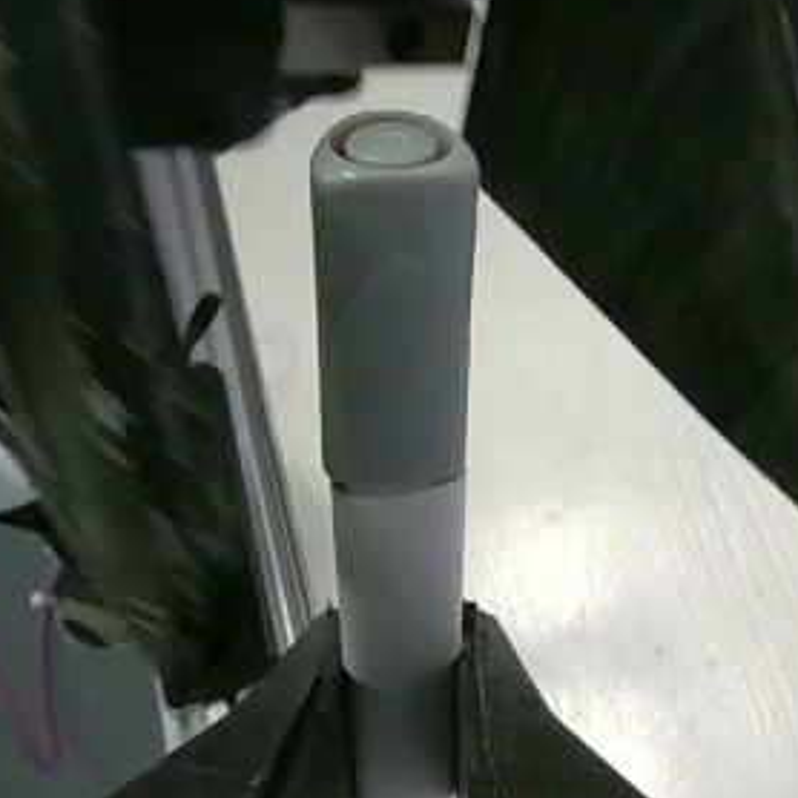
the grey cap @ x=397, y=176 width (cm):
1.2
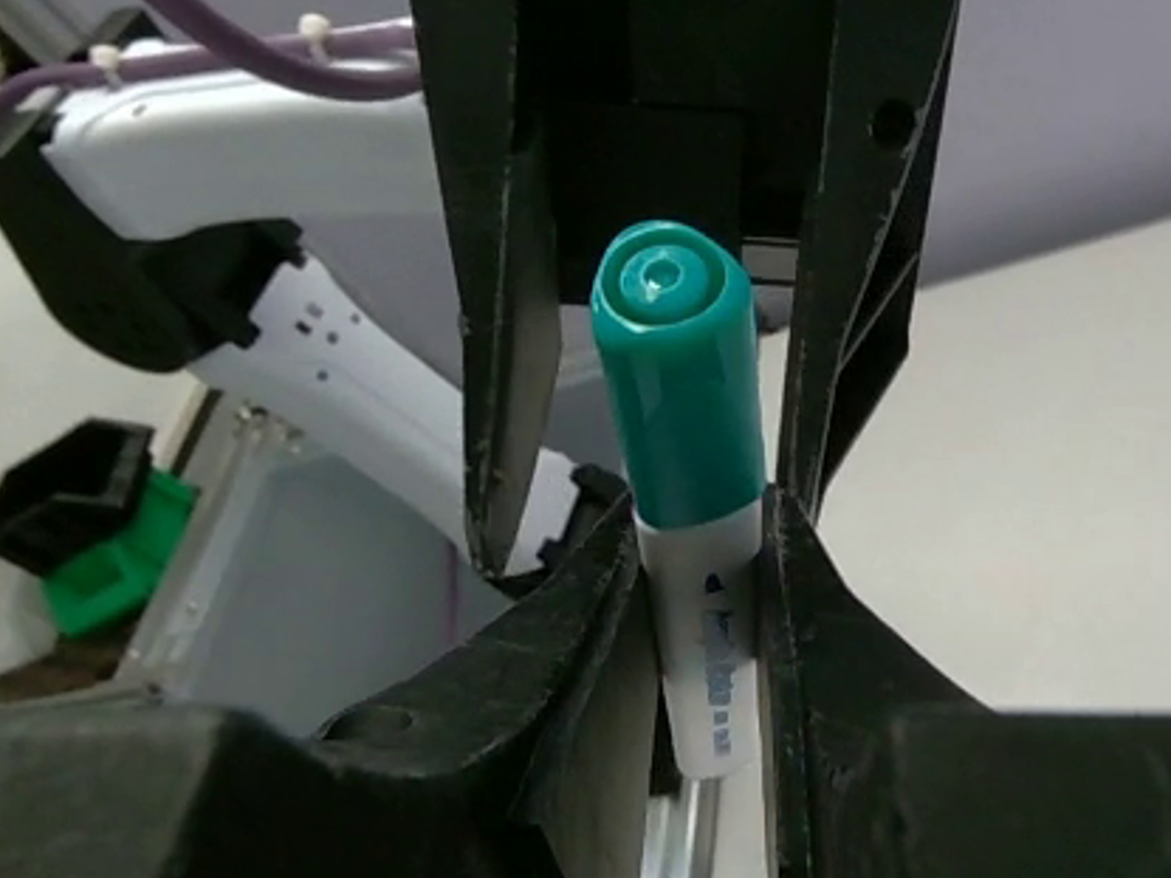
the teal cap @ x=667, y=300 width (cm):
1.2
